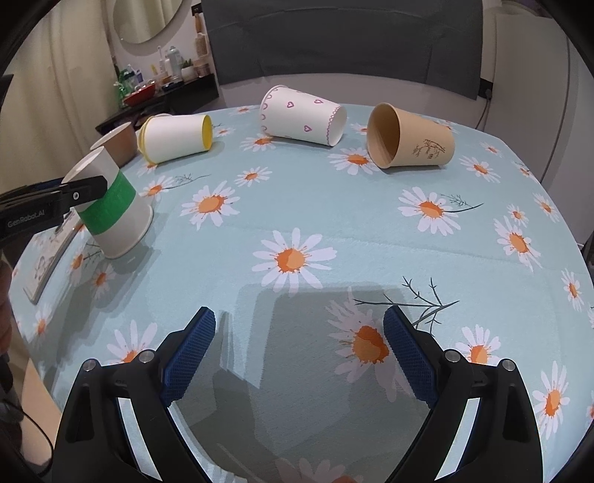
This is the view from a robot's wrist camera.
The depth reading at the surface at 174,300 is 0.138 meters.
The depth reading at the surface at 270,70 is 0.746 meters.
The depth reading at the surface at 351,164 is 0.225 meters.
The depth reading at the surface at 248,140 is 0.289 meters.
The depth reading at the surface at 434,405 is 0.051 meters.
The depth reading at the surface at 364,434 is 0.080 meters.
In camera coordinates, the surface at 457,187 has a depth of 0.194 meters.
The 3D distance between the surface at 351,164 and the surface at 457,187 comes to 0.121 meters.
